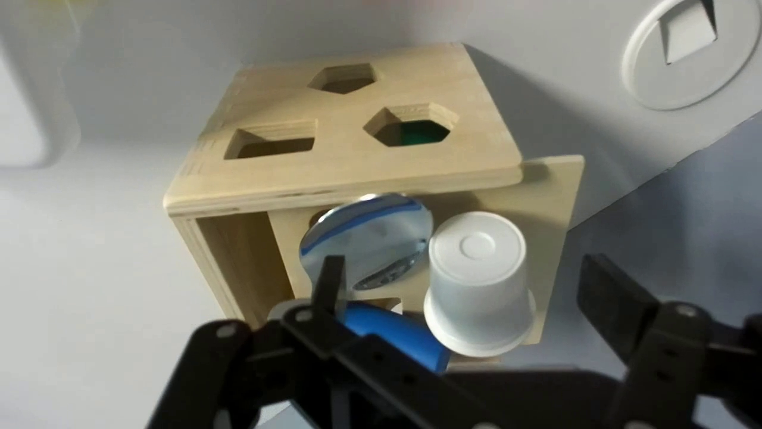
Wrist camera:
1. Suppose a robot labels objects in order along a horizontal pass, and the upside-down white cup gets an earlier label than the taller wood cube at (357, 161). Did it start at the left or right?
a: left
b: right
b
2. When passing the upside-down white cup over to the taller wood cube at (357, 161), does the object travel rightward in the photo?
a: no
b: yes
a
